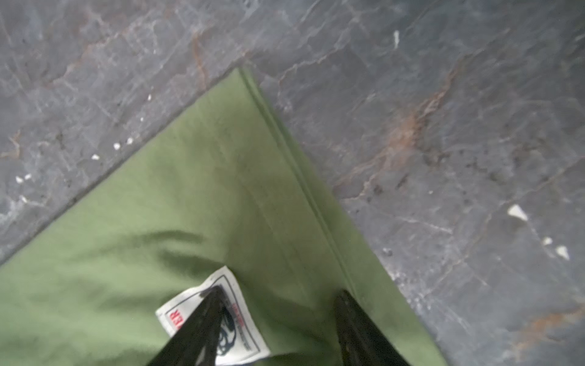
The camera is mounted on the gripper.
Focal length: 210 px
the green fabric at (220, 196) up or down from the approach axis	Up.
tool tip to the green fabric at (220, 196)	52 mm.
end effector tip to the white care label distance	31 mm.
